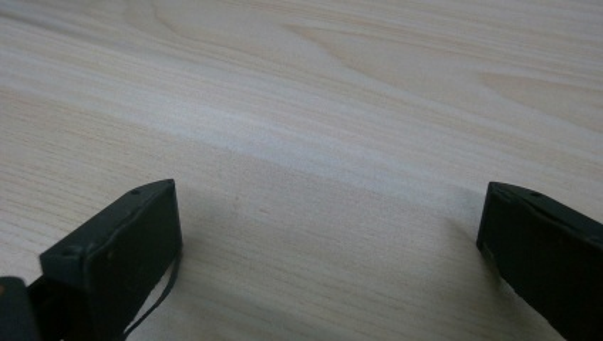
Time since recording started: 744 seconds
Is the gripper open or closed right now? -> It's open
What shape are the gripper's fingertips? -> They are blocky and angular, with flat faces and straight edges.
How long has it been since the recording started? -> It has been 744 seconds since the recording started.
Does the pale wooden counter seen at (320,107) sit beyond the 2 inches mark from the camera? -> yes
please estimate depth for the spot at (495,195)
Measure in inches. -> around 3.1 inches
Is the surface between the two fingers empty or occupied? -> Empty
